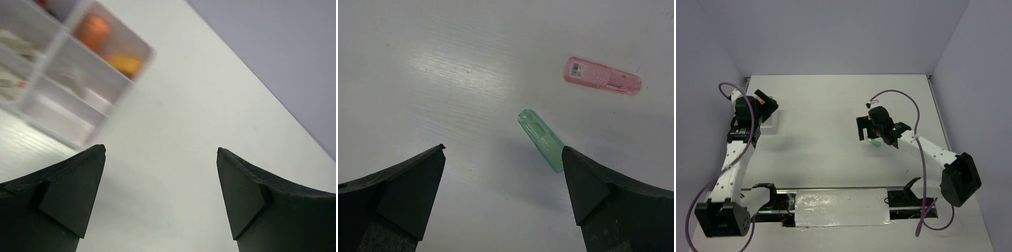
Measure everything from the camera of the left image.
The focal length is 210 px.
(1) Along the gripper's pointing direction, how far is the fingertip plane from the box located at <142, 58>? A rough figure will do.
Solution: around 17 centimeters
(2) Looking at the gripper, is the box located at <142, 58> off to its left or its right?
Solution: left
